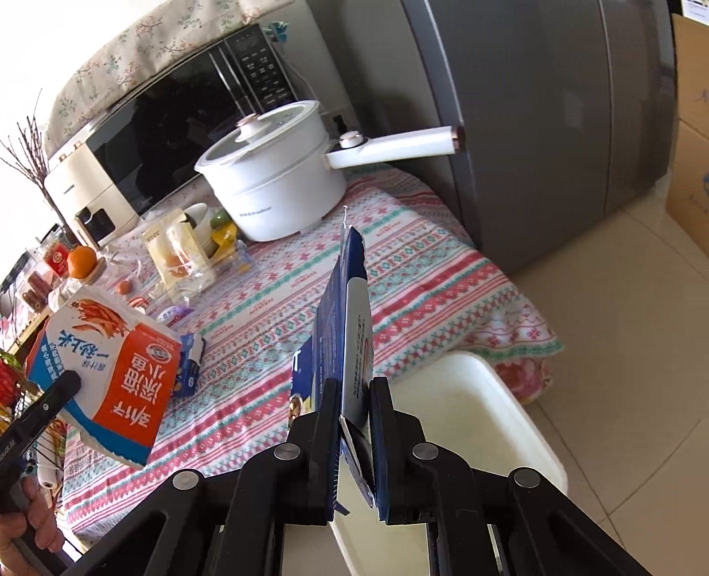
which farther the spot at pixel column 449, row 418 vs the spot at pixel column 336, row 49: the spot at pixel column 336, row 49
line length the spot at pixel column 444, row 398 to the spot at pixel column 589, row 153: 58.7cm
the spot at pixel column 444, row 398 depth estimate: 41.1cm
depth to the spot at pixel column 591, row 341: 54.1cm
